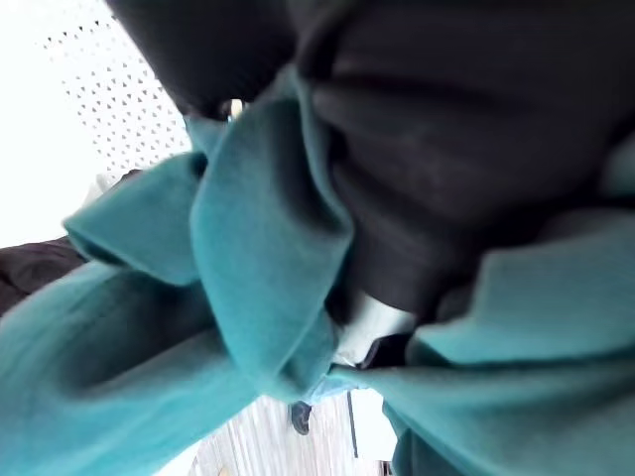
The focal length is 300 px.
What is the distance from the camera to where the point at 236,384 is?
0.295 ft

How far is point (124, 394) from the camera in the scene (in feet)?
0.272

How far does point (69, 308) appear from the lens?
8.5 centimetres

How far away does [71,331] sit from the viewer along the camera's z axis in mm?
83

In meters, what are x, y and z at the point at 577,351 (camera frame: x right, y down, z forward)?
(0.051, 0.021, 0.060)

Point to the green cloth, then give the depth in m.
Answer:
(259,277), 0.077 m

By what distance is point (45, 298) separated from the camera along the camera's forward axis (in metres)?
0.090

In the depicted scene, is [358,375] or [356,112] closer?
[356,112]

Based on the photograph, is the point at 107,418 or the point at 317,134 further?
the point at 107,418

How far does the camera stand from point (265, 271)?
77 mm

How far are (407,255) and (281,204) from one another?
0.032m

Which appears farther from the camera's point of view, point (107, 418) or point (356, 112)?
point (107, 418)

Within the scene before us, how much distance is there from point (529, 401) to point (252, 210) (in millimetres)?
78

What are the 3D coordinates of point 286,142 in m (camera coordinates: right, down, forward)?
(-0.009, -0.024, 0.067)

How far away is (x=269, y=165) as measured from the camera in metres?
0.068

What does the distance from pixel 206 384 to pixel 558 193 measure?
0.097 m

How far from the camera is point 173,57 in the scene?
0.215 ft
